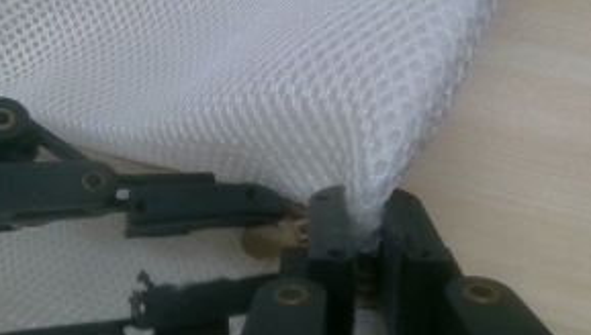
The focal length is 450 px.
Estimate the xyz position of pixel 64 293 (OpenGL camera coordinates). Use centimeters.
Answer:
(-8.5, -4.7, -16.5)

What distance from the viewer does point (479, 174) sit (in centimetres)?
17.1

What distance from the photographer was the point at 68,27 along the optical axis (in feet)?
0.589

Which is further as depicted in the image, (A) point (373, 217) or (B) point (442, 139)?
(B) point (442, 139)

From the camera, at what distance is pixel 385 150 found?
9.1 centimetres

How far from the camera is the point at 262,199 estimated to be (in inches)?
4.30

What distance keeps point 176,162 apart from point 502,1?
0.451ft

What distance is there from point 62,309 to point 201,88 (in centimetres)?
10.1

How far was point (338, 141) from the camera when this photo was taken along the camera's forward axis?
3.75 inches

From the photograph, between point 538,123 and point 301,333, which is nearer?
point 301,333

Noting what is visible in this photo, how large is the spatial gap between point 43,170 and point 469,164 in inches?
5.65

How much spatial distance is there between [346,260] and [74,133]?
119 millimetres

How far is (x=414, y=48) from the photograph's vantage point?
9.4 centimetres

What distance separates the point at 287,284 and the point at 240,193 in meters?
0.040

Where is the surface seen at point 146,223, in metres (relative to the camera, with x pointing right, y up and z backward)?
(-0.032, -0.012, -0.097)

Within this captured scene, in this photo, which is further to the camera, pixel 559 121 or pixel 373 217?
pixel 559 121

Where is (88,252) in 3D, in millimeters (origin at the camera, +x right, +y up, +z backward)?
(-76, -31, -165)

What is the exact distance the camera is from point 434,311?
7.2cm

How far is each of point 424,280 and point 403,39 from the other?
52mm

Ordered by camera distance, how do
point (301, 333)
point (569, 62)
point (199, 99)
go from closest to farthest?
1. point (301, 333)
2. point (199, 99)
3. point (569, 62)

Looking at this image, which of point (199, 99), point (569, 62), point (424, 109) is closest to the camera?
point (424, 109)

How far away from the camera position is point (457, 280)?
7.0cm

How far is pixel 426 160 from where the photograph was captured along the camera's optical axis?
17.5cm
